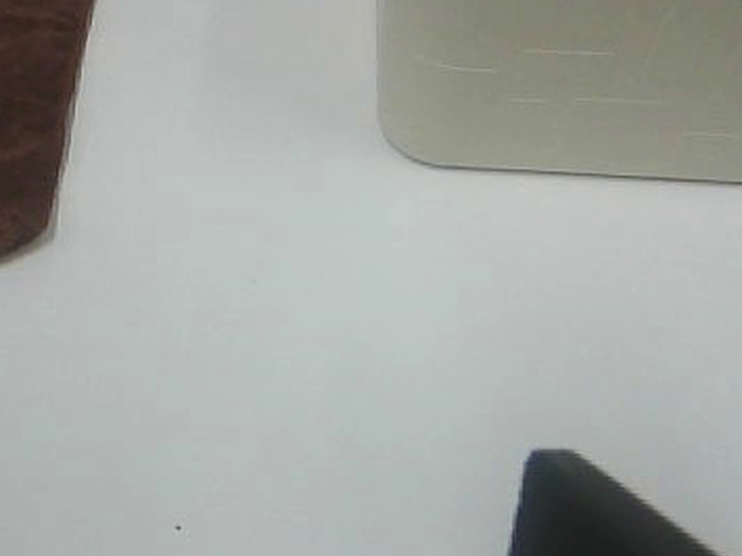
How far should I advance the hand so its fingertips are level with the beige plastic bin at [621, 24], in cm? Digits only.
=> 25
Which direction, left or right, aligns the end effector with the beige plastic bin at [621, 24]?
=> right
